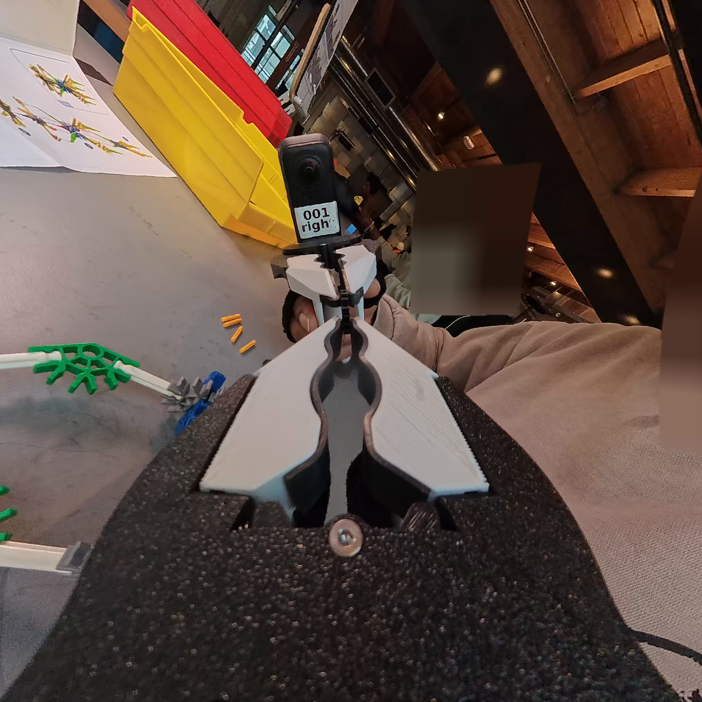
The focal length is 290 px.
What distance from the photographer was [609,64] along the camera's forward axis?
2821 millimetres

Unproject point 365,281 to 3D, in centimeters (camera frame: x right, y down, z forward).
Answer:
(0.9, -4.1, 17.3)

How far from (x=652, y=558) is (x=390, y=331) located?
0.933 feet

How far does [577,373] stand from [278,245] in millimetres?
464

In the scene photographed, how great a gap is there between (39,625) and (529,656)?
0.136m

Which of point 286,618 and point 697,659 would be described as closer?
point 286,618

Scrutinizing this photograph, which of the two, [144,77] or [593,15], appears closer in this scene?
[144,77]

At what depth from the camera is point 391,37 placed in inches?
190.50

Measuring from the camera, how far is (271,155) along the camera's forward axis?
56.0 cm

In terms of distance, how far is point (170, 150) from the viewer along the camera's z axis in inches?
15.67

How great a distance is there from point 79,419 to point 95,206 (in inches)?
7.70

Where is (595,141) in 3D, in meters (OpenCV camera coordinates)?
(2.760, -2.364, 3.321)

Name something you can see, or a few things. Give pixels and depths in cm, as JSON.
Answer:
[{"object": "grey table", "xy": [114, 246], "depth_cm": 22.1}, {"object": "printed sheet", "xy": [57, 125], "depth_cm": 26.6}]

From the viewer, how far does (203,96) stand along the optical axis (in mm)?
358

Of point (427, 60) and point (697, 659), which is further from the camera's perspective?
point (427, 60)

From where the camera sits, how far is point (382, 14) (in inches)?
176.59

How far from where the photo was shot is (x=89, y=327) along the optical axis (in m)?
0.165

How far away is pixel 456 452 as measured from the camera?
7.2 cm
